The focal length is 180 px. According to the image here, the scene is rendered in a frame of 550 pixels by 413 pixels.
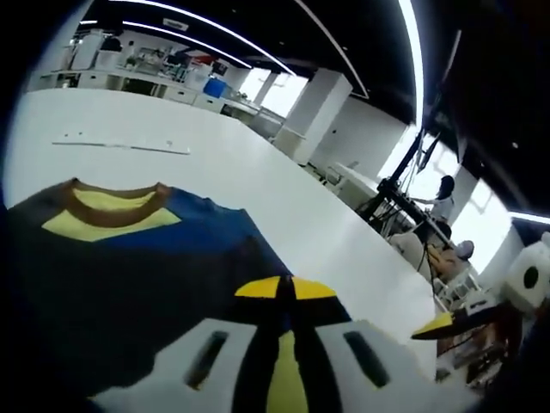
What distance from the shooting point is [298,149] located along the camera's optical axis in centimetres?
399.4

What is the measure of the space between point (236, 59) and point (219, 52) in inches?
28.01

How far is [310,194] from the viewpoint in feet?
1.497

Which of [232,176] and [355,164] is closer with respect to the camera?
[232,176]

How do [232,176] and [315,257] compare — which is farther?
[232,176]

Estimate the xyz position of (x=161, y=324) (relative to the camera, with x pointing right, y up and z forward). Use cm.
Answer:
(-7.8, -7.8, 7.7)

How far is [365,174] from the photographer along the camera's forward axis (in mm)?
4114

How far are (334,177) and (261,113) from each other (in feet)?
4.965

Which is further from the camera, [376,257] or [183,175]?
[376,257]

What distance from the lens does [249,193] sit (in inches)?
11.75

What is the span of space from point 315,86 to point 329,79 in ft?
1.265

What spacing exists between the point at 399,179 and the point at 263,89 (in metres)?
6.001

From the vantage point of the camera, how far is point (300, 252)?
0.232 meters

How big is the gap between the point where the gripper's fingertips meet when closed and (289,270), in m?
0.063

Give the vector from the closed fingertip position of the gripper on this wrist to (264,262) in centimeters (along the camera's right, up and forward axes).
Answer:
(-1.7, -1.0, 5.2)

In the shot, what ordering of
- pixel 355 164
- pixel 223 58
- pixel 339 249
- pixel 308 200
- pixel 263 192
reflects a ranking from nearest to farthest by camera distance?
pixel 339 249, pixel 263 192, pixel 308 200, pixel 355 164, pixel 223 58

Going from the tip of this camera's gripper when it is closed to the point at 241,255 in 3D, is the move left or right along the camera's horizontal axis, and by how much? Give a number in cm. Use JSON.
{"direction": "left", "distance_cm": 3.8}

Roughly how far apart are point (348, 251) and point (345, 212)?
205 millimetres

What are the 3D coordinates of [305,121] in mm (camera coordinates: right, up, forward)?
(504, 1865, 3854)

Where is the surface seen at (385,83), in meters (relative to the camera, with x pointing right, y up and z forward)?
(2.202, 2.595, 2.828)

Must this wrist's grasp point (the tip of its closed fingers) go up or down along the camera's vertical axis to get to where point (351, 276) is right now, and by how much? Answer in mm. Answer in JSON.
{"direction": "down", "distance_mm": 57}

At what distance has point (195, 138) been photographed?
384 mm

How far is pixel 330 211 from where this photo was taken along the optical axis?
0.430 metres

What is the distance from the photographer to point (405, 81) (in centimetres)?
230.1

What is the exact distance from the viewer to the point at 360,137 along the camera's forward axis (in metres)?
4.122

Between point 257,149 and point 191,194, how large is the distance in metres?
0.409

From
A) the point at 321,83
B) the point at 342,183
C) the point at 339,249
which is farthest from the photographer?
the point at 321,83
